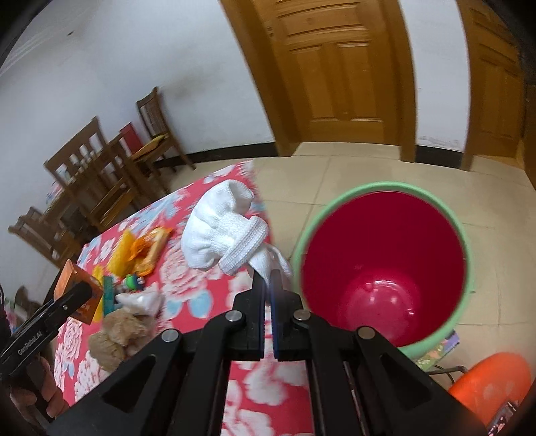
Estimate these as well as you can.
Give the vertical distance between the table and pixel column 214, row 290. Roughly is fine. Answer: 0 cm.
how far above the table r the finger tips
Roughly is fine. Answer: 8 cm.
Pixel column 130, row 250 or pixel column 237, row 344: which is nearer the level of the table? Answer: Pixel column 130, row 250.
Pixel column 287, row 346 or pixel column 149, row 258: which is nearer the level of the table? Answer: Pixel column 149, row 258.
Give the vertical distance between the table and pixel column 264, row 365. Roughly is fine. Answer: 0 cm.
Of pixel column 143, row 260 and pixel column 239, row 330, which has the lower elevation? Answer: Pixel column 143, row 260.
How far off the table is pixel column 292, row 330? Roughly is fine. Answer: 11 cm.
